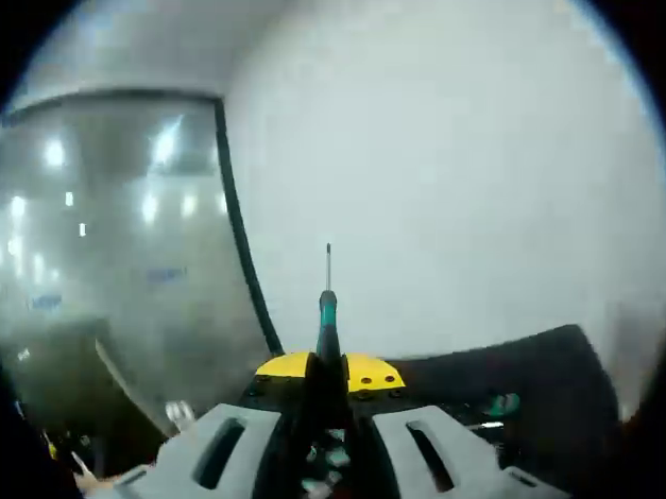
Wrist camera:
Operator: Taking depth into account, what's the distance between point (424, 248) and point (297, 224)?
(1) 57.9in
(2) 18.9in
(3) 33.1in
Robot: (2) 18.9in
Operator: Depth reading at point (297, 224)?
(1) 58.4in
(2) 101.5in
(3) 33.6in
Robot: (3) 33.6in
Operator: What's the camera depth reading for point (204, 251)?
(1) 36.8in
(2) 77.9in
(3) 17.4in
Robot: (1) 36.8in
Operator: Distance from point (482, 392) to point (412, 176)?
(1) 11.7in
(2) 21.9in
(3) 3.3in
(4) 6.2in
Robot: (2) 21.9in
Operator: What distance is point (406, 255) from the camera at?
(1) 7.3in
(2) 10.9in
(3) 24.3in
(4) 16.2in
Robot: (3) 24.3in
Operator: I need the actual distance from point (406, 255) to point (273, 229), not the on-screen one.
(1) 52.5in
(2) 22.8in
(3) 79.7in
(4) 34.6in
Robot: (2) 22.8in
